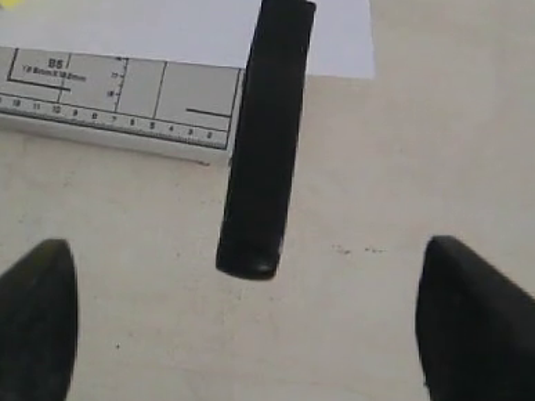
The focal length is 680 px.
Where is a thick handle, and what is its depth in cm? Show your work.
Pixel: (264, 152)
Opposite edges: (237, 132), (295, 141)
Size in pixels = √((295 - 237)² + (141 - 132)²) = 59 px
True size ≈ 1.8 cm
Depth = focal length · true size / size in pixels = 680 · 1.8 / 59 = 20.7 cm
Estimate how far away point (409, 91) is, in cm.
40.3
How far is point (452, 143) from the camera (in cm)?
39.6
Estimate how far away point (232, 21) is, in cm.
37.5
